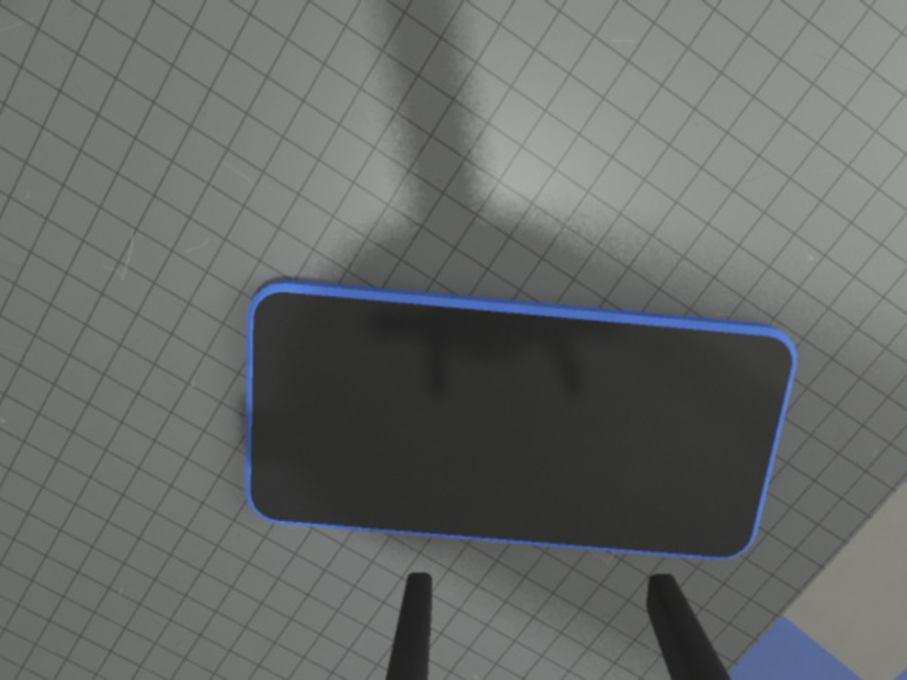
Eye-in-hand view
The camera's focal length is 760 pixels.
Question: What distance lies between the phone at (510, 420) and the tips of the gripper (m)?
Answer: ~0.065 m

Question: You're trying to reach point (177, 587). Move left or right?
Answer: left

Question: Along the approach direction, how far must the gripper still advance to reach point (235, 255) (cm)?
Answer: ~7.2 cm

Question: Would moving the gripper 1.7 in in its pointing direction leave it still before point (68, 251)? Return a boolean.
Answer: true

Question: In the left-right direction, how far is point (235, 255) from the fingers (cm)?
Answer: 8.1 cm left

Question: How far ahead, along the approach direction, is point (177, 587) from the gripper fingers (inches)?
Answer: ~2.8 in

